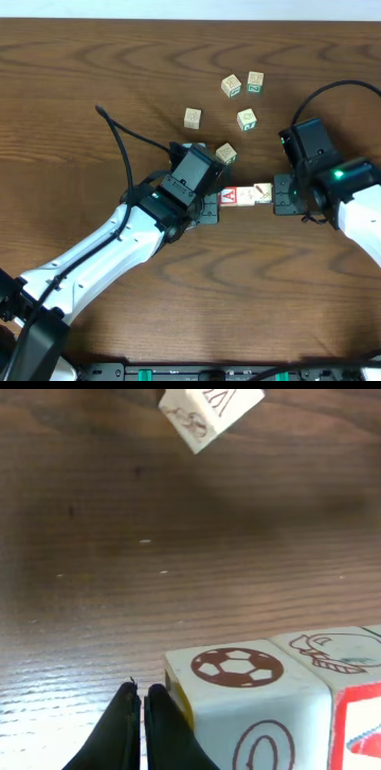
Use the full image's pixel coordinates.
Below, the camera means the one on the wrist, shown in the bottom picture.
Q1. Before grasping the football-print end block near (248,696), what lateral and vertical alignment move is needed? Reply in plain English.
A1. That's 2.4 cm right and 1.6 cm up.

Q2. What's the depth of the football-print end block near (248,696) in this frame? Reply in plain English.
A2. Roughly 7.6 cm from the viewpoint.

